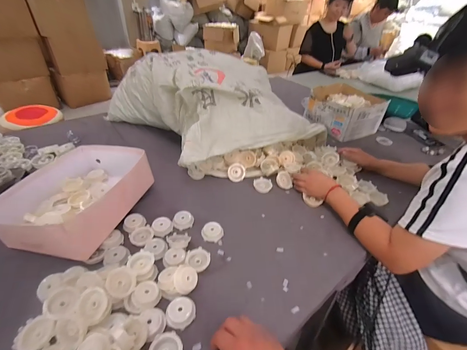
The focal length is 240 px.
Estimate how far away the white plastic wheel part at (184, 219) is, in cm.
62.1
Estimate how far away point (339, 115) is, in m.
1.044
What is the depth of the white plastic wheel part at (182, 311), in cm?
44.5
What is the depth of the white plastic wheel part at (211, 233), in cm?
59.7
